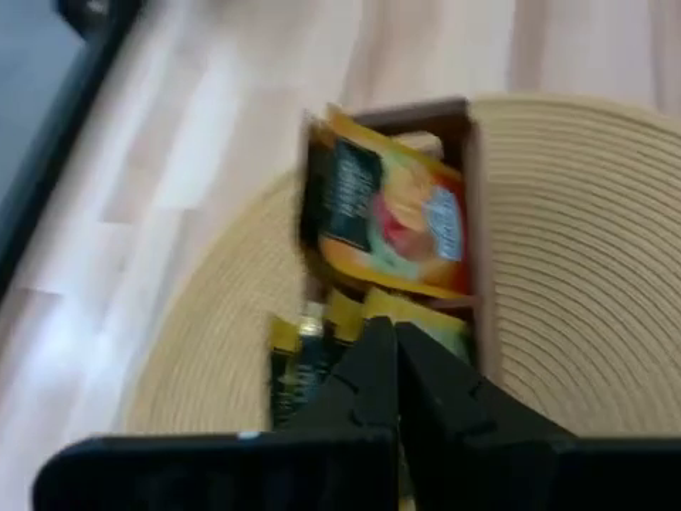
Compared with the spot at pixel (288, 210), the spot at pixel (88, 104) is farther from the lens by 10.0 cm.
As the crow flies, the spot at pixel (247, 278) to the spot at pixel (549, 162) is 17.5 cm.
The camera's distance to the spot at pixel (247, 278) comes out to 26.6 cm.
